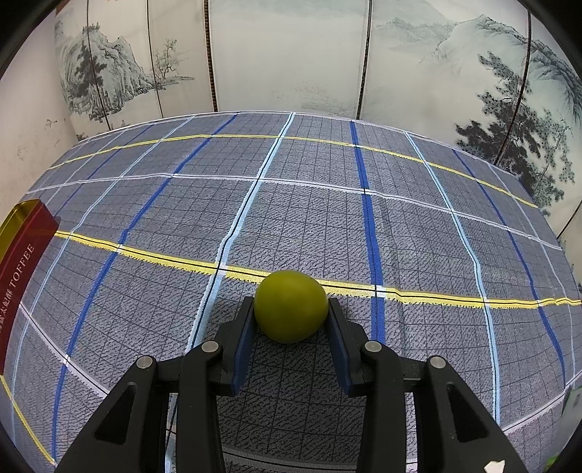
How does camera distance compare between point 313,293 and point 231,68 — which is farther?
point 231,68

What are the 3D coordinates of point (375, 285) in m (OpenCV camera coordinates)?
(0.057, 0.025, 0.137)

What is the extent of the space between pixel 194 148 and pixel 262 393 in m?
0.294

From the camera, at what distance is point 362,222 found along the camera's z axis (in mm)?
174

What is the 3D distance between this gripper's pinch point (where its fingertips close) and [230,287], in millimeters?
40

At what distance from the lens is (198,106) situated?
702mm

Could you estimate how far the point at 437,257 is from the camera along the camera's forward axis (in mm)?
152

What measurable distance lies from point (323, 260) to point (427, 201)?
14.2 centimetres

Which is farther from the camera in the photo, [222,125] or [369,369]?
[222,125]

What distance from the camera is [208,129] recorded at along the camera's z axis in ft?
1.024

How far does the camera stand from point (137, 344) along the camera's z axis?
0.107 metres

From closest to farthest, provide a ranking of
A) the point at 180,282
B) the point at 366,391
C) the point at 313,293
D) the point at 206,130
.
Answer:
1. the point at 366,391
2. the point at 313,293
3. the point at 180,282
4. the point at 206,130

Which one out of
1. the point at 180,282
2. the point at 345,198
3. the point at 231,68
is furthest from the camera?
the point at 231,68

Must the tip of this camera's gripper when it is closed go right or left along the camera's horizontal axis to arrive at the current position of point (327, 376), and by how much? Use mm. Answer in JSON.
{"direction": "right", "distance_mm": 19}

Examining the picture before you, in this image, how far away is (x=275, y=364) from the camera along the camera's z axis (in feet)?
0.351

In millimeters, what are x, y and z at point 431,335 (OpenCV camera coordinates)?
(90, 56, 112)

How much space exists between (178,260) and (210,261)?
2.7 cm

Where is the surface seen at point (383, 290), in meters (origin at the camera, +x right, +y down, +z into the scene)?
(0.061, 0.028, 0.135)

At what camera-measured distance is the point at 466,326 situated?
4.44 inches

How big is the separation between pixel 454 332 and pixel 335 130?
0.305 m

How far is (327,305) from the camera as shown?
4.13 inches

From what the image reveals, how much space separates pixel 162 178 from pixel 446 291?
0.297 meters

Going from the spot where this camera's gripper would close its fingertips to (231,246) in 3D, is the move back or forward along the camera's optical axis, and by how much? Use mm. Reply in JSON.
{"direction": "forward", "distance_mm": 28}

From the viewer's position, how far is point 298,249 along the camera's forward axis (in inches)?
6.14

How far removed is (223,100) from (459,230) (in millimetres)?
787

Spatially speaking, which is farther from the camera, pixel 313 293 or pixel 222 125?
pixel 222 125

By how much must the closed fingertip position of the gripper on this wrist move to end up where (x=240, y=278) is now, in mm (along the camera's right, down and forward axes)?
(-32, -16, 12)
